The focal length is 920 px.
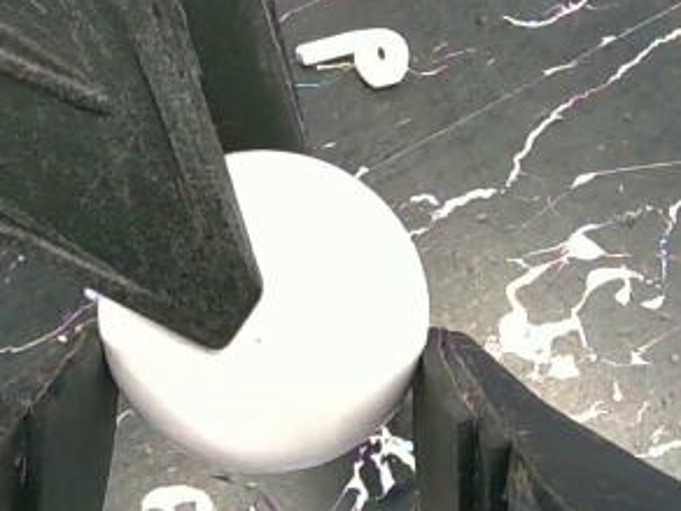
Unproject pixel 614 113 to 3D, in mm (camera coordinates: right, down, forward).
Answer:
(79, -41, 265)

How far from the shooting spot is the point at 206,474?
25.9 cm

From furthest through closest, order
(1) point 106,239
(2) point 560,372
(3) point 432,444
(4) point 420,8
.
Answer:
(4) point 420,8 > (2) point 560,372 > (3) point 432,444 > (1) point 106,239

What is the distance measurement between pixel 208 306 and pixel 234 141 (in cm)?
3.2

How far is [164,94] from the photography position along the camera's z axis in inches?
4.33

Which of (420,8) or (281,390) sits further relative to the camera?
(420,8)

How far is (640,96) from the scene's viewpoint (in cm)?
26.5

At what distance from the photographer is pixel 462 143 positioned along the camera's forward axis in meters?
0.268

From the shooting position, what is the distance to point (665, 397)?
9.84 inches

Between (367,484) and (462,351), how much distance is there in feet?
0.446

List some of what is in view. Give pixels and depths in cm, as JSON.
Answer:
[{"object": "white earbud", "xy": [355, 52], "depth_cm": 27.1}, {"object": "round white charging case", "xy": [295, 318], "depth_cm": 12.9}]

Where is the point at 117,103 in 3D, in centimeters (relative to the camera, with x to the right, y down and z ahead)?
(-2.7, -1.8, 11.0)

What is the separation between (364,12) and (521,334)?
0.350 feet

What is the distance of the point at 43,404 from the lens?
4.16 inches

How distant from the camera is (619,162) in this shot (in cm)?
26.2

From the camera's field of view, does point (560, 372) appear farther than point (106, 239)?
Yes

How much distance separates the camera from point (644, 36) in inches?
10.54

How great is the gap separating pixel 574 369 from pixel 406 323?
133 mm
